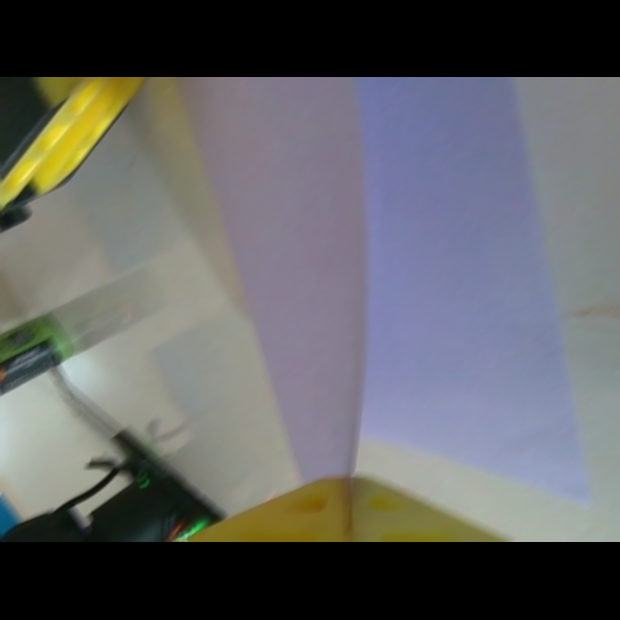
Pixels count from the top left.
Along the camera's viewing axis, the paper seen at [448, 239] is four inches out.
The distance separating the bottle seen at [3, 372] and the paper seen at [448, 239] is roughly nineteen inches.
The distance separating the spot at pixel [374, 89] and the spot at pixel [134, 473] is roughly nineteen inches.
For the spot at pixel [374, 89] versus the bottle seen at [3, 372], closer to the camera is the spot at pixel [374, 89].
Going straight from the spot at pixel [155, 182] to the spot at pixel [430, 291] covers five inches.
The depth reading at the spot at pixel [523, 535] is five inches.
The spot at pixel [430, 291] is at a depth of four inches.
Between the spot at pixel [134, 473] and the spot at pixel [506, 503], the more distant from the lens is the spot at pixel [134, 473].
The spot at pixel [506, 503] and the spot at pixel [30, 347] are eighteen inches apart.
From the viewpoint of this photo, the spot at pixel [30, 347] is nineteen inches away.
